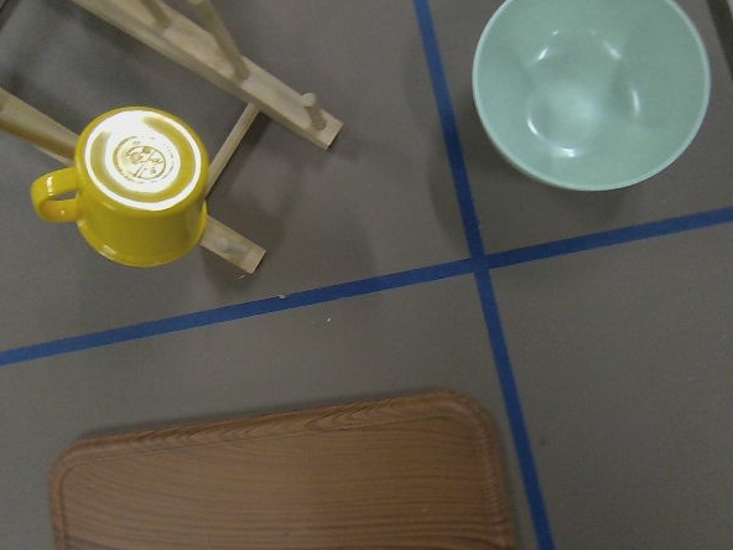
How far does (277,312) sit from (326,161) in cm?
11.0

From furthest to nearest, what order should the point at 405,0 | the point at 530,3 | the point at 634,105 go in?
1. the point at 405,0
2. the point at 634,105
3. the point at 530,3

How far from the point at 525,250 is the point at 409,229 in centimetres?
7.9

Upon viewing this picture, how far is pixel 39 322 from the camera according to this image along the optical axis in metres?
0.41

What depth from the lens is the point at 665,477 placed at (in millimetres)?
370

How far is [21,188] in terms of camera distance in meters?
0.41

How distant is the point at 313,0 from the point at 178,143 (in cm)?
17.3

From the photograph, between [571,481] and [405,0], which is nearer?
[571,481]

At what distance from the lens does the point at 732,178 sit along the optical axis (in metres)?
0.38

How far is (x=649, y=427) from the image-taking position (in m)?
0.37

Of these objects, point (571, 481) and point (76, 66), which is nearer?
point (571, 481)

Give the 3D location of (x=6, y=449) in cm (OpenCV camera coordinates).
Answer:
(-25.3, 12.3, 40.1)

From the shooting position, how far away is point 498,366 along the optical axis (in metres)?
0.38

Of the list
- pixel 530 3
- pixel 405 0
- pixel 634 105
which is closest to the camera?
pixel 530 3

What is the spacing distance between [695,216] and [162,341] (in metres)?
0.37

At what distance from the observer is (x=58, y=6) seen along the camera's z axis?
1.361 feet

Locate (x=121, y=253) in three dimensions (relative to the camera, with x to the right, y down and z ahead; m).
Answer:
(-0.143, -0.013, 0.336)

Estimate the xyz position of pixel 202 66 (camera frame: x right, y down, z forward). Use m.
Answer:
(-0.107, -0.136, 0.372)

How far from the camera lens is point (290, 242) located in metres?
0.40

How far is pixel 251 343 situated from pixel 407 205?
0.14 metres

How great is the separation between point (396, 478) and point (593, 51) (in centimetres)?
30.0

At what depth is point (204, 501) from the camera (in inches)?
14.74

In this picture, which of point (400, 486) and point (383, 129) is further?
point (383, 129)
